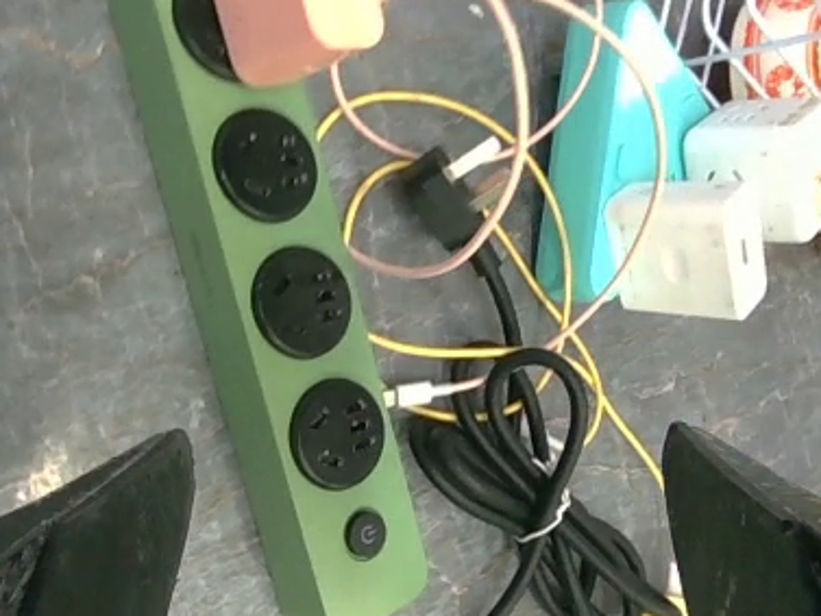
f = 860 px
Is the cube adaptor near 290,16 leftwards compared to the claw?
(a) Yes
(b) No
a
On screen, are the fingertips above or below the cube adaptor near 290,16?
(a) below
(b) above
a
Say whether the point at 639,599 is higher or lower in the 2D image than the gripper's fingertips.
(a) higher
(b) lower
b
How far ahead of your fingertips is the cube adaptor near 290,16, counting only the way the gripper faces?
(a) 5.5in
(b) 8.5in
a
